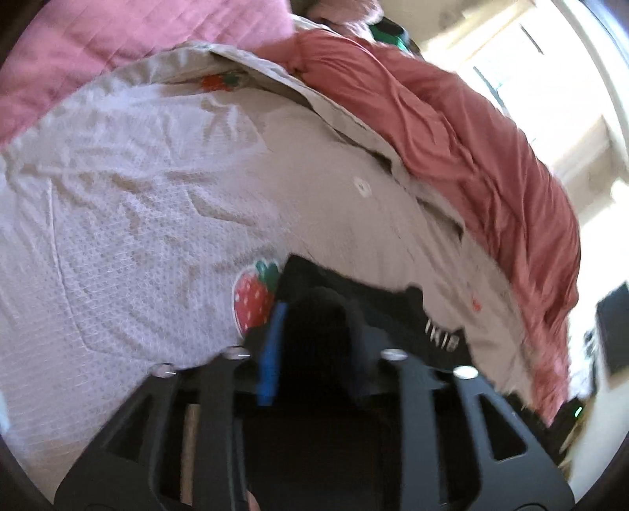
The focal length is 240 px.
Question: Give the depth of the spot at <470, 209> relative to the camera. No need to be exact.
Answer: It's about 51 cm away.

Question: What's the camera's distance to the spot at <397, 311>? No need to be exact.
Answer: Somewhere near 23 cm.

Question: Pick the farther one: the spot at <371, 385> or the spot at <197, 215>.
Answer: Probably the spot at <197, 215>.

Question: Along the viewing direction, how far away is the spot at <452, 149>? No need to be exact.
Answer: It's 44 cm away.

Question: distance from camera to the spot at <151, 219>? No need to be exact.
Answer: 15 cm from the camera.

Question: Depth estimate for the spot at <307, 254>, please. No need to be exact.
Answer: 22 cm.

